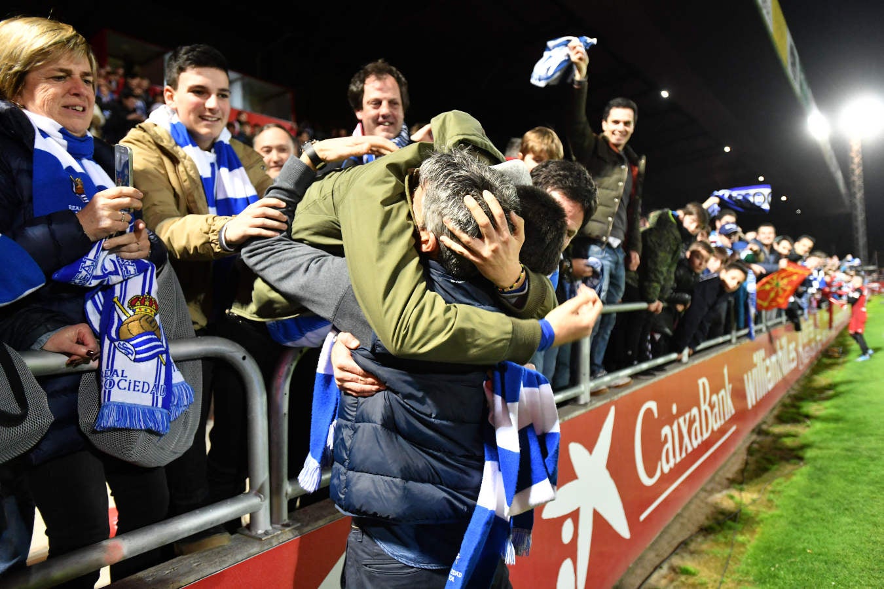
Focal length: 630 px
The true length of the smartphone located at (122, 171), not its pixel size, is 0.2 m.
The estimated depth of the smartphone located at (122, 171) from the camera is 1.3 m.
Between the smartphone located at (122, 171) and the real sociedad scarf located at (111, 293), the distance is 0.3 m.
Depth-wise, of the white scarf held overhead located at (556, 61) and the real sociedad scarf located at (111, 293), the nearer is the real sociedad scarf.
